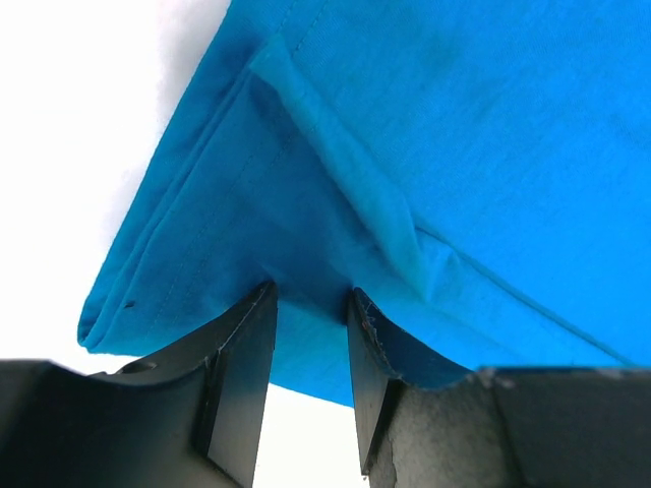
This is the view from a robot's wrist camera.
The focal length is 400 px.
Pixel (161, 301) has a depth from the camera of 6 inches.
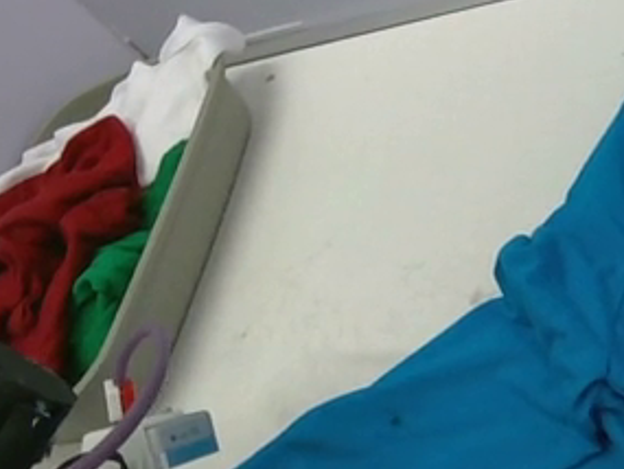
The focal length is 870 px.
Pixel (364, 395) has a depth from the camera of 19 inches.
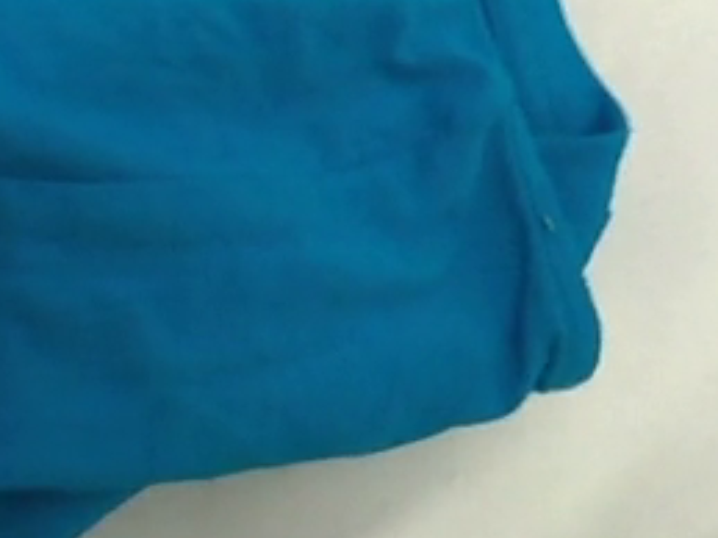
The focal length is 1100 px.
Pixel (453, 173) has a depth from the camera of 8 inches.
